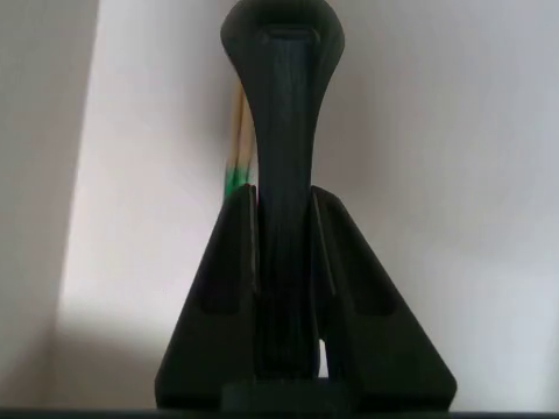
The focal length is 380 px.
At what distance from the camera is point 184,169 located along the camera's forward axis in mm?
240

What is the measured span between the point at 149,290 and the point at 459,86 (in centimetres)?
22.7

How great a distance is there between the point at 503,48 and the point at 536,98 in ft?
0.107

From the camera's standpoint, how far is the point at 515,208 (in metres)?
0.222

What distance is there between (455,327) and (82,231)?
24.6 cm

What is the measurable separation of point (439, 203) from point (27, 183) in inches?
9.41

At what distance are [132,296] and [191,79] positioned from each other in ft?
0.488

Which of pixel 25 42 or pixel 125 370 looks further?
pixel 125 370

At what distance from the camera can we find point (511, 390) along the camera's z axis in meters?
0.232

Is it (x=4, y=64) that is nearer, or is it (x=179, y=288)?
(x=4, y=64)

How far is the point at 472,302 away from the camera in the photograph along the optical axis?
0.752 ft

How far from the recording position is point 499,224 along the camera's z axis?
0.733 ft

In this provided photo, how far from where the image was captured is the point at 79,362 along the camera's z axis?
264mm

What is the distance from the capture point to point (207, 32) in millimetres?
228

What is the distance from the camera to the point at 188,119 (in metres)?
0.236

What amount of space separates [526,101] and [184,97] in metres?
0.195

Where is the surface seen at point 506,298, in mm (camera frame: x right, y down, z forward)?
(130, 51, 227)

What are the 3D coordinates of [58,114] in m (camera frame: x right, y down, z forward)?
(-0.134, -0.058, 0.221)

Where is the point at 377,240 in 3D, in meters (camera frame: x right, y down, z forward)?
(0.058, 0.019, 0.232)

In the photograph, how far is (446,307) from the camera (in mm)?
231
